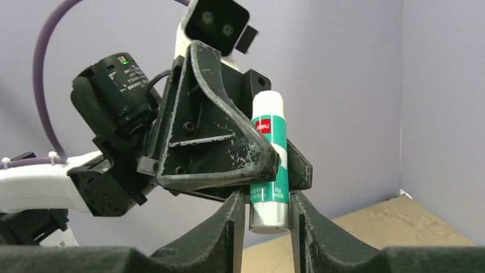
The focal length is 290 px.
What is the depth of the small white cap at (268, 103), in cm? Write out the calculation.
Actual size ≈ 1.6 cm
Endpoints: (252, 104), (283, 103)
Size in pixels = sqrt((283 - 252)^2 + (104 - 103)^2) = 31 px
Depth = focal length * actual size / size in pixels = 290 * 1.6 / 31 = 15.0 cm
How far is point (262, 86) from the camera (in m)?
0.23
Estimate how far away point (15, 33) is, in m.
0.55
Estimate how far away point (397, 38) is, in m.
0.75
